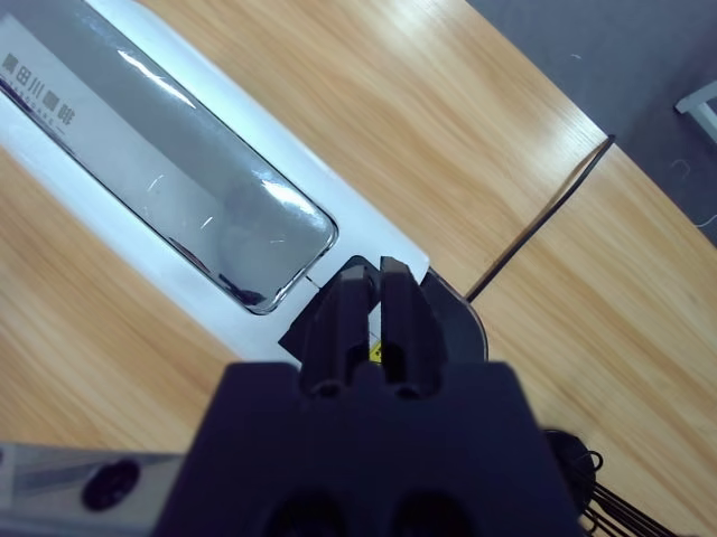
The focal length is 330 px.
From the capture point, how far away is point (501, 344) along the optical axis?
36.7 cm

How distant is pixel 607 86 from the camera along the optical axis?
4.044ft

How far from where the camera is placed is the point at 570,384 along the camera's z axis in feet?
1.22

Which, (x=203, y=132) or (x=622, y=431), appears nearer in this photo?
(x=203, y=132)

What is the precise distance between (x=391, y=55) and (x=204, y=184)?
0.34 m

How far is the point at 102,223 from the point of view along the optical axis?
135mm

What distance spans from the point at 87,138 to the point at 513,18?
5.112ft

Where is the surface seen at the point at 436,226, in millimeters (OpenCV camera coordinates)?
(76, -64, 366)

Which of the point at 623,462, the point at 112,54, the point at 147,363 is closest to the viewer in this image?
the point at 112,54

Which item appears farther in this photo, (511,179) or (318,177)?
(511,179)

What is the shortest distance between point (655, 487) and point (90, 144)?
23.24 inches

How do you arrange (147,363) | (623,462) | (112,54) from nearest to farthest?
(112,54)
(147,363)
(623,462)

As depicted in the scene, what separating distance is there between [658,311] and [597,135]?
22.0cm

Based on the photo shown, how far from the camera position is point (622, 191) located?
1.282 ft

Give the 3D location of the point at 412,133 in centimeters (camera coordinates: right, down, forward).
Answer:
(5.0, -16.8, 36.9)

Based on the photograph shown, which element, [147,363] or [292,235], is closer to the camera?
[292,235]

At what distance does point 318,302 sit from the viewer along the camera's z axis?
13.1cm

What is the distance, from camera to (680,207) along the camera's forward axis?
123.8 centimetres

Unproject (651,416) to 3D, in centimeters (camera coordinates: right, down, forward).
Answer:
(33.1, 15.4, 38.1)

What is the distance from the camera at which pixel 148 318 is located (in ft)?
1.08

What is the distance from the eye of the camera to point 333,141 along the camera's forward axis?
1.178 ft

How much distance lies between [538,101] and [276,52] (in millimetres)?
301

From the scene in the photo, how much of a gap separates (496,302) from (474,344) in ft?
0.65
